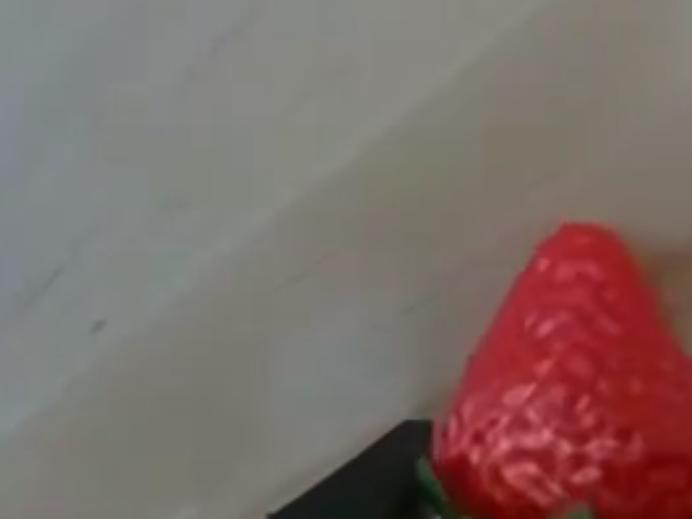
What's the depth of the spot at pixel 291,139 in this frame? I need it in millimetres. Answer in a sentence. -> The spot at pixel 291,139 appears at a camera distance of 98 millimetres.
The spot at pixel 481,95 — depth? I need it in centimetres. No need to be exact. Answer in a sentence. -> The spot at pixel 481,95 has a depth from the camera of 9 centimetres.
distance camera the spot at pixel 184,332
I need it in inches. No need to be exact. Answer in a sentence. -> Looking through the camera, the spot at pixel 184,332 is about 4 inches away.
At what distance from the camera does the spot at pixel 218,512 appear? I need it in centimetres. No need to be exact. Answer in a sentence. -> Relative to the camera, the spot at pixel 218,512 sits at a depth of 13 centimetres.
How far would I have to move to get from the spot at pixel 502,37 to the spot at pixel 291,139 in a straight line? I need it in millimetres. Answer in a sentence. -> From the spot at pixel 502,37 to the spot at pixel 291,139 it is 26 millimetres.
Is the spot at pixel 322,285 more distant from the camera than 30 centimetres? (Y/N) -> N
